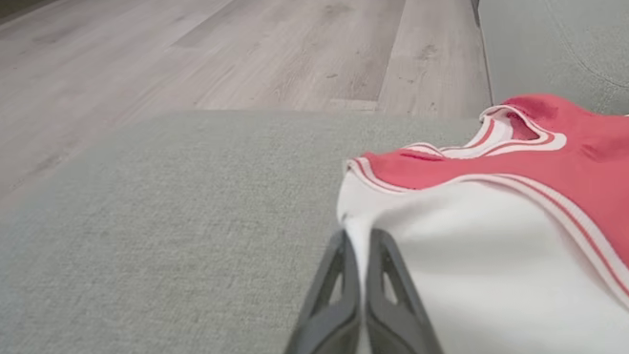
### quick q: the pale wood-plank floor at pixel (132, 34) farther from cam than the surface at (613, 13)?
yes

### Tell me the distance between the pale wood-plank floor at pixel (132, 34) and the surface at (363, 39). Reply in plain English.
Straight line: 79 cm.

### Please compute the straight-line distance between the surface at (126, 206) and the surface at (613, 13). Reply in plain English.
About 63 cm.

### From where the camera stands, is the surface at (54, 268) or the surface at (74, 71) closer? Reply in plain English.
Looks like the surface at (54, 268).

### So how far away from us is the surface at (126, 206) in this picture? Reply in plain English.
It's roughly 28 cm from the lens.

### i need the depth for the surface at (363, 39)
Reply in plain English.
Around 157 cm.

### Checking: how far is the surface at (154, 73) from my camera right now? Reply in plain English.
Roughly 140 cm from the viewpoint.

### Distance of the surface at (154, 73) relative to the surface at (54, 268)? Reply in plain English.
Close to 125 cm.

